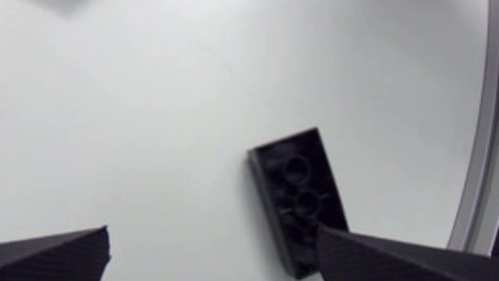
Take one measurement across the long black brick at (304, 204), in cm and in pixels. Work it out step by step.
Real size ≈ 3.5 cm
Edges: (267, 217), (338, 193)
Size in the image = √((338 − 267)² + (217 − 193)²) = 75 px
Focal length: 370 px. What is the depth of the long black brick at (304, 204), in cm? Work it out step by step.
Depth = focal length × real size / size in the image = 370 × 3.5 / 75 = 17.3 cm
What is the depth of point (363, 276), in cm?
8.2
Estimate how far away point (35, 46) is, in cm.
17.6
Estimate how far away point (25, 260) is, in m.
0.068
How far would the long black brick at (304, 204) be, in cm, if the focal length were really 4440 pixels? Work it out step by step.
Depth = focal length × real size / size in the image = 4440 × 3.5 / 75 = 207.2 cm
